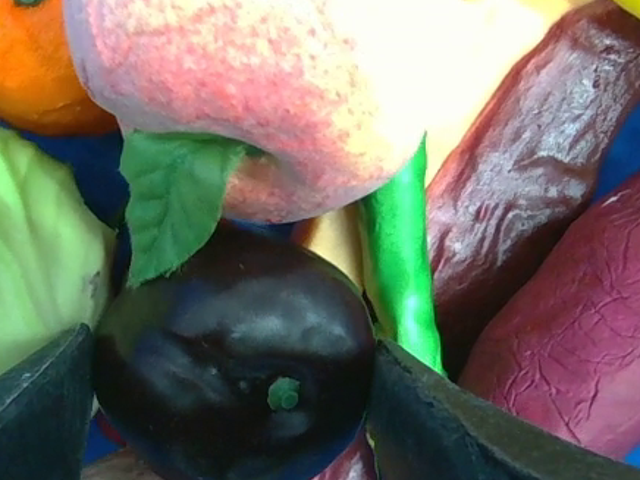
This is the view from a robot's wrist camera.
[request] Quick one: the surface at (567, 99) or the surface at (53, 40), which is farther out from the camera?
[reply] surface at (567, 99)
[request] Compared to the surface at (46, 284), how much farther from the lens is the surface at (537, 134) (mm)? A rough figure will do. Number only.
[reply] 61
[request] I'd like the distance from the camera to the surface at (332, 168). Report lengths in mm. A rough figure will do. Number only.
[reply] 113
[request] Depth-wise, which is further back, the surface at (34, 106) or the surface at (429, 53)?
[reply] surface at (34, 106)
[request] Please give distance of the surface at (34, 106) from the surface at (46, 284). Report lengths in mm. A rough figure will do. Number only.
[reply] 43
